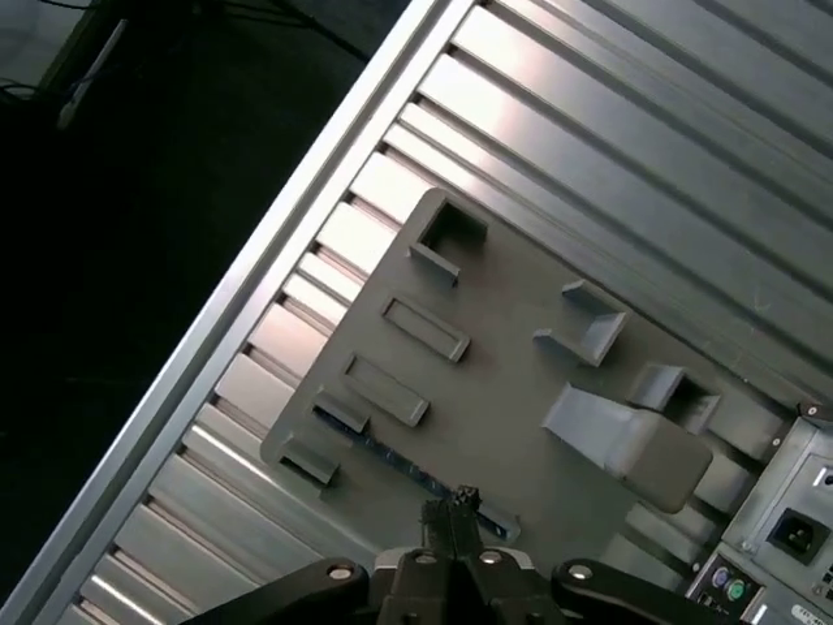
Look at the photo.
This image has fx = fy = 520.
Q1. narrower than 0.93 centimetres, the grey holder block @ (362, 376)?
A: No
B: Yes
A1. A

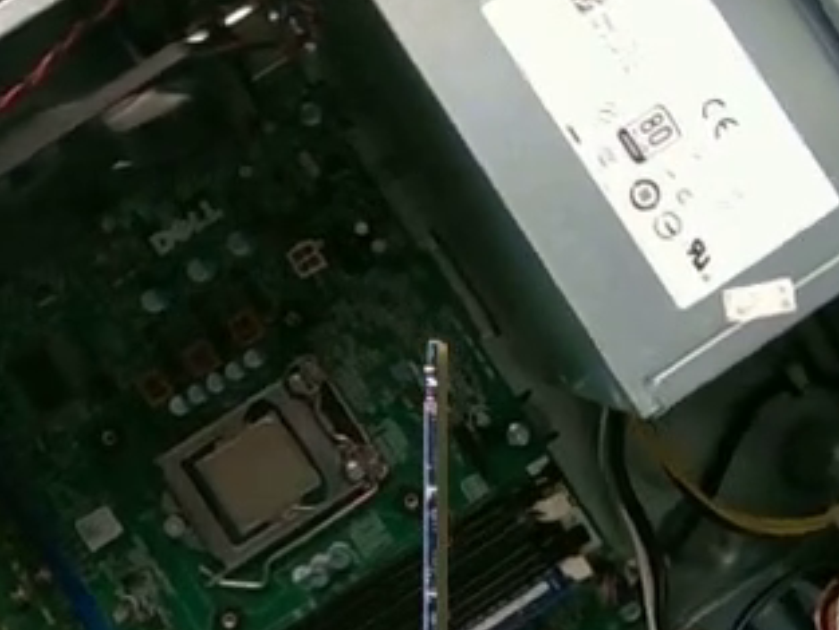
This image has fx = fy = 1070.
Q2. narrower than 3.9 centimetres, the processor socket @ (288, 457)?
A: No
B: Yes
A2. A

